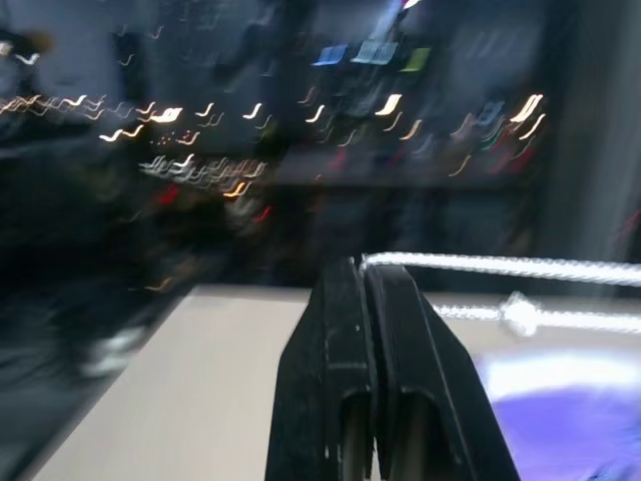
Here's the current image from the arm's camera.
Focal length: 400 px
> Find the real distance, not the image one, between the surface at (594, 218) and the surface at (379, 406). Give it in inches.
34.8 in
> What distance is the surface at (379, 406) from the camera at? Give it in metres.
0.062 m
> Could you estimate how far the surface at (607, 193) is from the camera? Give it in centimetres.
76.1 cm
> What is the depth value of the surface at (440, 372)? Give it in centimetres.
6.2 cm
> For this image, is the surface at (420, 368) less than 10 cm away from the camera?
Yes
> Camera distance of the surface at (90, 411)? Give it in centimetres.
36.5 cm
